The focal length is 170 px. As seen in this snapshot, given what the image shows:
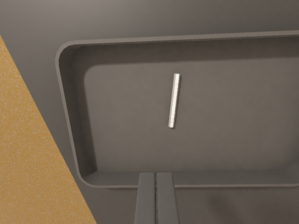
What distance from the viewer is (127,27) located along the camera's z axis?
196mm

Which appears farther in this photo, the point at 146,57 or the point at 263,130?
the point at 263,130

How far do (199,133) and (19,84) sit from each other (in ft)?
4.04

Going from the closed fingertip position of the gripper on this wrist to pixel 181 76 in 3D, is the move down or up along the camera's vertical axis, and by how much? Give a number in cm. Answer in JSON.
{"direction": "up", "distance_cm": 8.6}

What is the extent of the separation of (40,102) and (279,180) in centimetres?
32.5

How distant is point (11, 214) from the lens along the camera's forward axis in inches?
56.13

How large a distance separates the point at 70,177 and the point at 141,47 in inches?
53.35

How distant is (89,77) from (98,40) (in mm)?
54

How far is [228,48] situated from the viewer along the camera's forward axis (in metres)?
0.20

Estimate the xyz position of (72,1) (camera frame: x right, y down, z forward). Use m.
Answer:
(-0.084, -0.121, 0.190)

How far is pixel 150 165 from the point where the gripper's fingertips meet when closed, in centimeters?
14.6

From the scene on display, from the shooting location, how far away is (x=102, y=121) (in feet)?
0.75

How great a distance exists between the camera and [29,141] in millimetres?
1205

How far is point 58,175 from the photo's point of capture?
128.8 centimetres

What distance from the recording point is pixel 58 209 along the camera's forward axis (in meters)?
1.39

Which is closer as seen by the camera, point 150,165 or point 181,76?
point 181,76

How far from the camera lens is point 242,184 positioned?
0.22m

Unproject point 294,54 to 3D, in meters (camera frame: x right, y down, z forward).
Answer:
(0.163, -0.065, 0.196)

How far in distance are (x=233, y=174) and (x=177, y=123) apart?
0.11 metres

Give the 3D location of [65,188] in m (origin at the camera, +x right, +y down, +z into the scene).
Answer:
(-0.635, 0.578, 1.322)

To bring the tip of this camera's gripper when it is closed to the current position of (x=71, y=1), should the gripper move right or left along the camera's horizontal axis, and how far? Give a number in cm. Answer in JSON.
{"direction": "left", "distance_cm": 8.9}

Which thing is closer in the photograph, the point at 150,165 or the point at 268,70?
the point at 268,70

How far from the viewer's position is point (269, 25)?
0.19 meters

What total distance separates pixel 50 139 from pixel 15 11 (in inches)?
46.01

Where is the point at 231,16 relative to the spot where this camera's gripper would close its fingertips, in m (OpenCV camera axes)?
(0.084, -0.147, 0.083)
